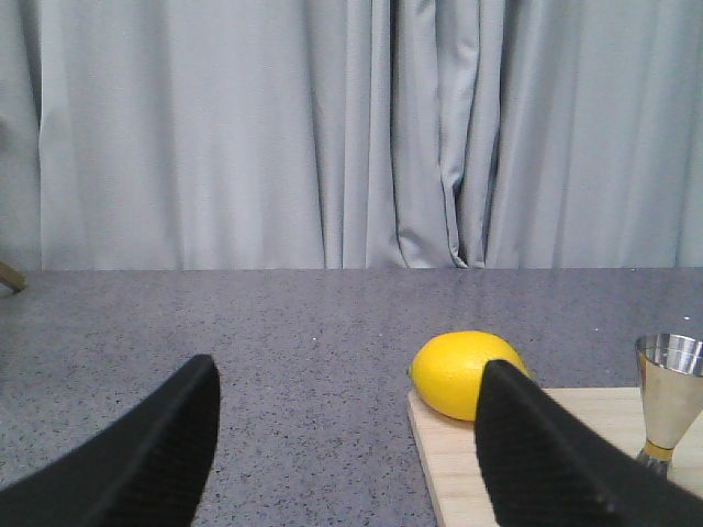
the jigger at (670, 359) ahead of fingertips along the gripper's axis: 17.3 cm
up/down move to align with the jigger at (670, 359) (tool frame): Down: 10.4 cm
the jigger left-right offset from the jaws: Right: 18.8 cm
